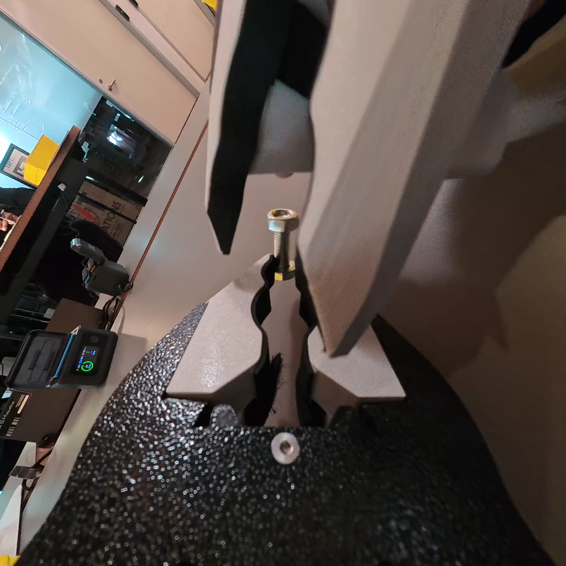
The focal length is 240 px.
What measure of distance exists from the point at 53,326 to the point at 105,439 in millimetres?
534

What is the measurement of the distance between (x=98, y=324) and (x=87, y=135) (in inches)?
151.68

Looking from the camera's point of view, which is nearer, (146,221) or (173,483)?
(173,483)

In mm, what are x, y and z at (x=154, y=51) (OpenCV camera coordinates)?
(-1757, -3181, 3258)

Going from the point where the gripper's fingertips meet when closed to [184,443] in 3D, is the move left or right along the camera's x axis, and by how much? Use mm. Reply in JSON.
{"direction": "left", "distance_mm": 21}

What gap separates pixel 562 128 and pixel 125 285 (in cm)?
51.1

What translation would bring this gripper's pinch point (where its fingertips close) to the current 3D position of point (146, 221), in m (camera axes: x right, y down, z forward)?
(-0.282, -0.112, 0.339)

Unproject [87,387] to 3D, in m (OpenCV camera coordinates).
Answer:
(-0.264, 0.141, 0.321)

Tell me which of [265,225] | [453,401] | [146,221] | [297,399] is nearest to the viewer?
[453,401]

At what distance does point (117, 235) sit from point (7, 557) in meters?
3.872

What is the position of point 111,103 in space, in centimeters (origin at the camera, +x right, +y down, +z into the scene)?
(-224.5, -235.8, 311.6)

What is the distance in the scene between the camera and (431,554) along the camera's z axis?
0.038 metres

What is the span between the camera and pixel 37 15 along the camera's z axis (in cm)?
252.4

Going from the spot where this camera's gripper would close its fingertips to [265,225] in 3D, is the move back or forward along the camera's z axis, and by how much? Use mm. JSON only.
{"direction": "forward", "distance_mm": 66}

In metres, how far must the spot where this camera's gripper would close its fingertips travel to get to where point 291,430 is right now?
0.110

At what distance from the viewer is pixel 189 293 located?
0.867 ft

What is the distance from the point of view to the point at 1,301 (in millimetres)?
1149

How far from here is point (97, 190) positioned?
318.9 centimetres

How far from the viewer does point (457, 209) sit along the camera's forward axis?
11.7 centimetres

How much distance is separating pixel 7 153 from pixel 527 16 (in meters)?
2.746

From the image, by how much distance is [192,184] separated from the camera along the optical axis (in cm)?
39.1

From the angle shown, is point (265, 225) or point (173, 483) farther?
point (265, 225)

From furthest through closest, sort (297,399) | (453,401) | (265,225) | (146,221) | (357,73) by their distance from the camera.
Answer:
1. (146,221)
2. (265,225)
3. (297,399)
4. (453,401)
5. (357,73)

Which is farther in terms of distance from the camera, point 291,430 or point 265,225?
point 265,225

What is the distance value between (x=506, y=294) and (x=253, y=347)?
3.98 inches

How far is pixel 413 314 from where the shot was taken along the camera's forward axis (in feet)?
0.372

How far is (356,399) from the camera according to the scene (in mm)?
63
